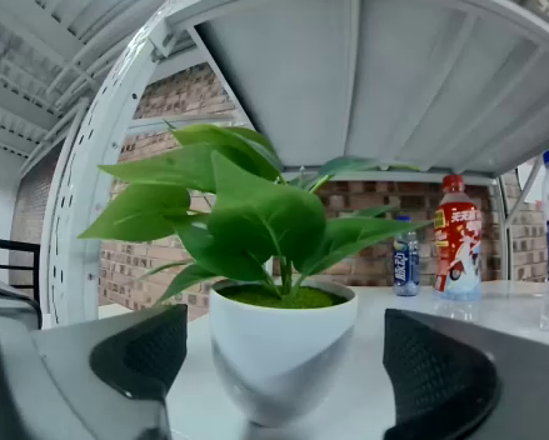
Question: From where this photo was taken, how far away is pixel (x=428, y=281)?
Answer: 20.8 inches

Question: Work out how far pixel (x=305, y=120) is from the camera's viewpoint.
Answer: 15.6 inches

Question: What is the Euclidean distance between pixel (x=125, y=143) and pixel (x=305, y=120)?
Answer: 53.2 inches

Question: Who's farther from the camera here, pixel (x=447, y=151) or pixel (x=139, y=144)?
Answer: pixel (x=139, y=144)

